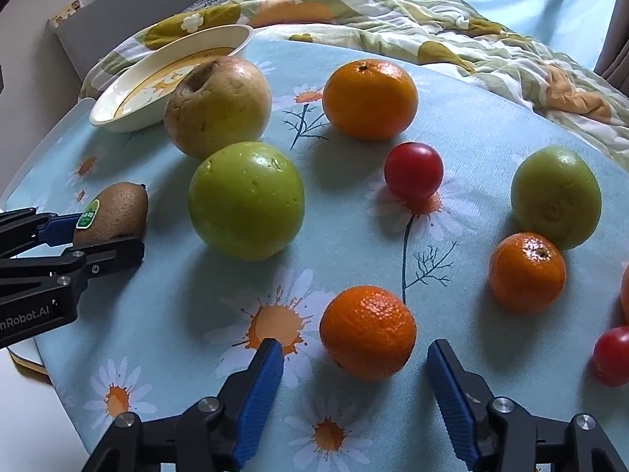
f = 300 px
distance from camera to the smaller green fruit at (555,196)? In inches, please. 4.4 in.
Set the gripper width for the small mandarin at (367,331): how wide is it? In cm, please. 3.3 cm.
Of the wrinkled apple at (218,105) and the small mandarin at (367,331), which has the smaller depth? The small mandarin.
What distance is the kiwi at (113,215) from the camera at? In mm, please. 126 mm.
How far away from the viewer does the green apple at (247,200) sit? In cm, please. 10.6 cm.
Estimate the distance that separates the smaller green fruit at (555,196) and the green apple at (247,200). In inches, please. 5.2 in.
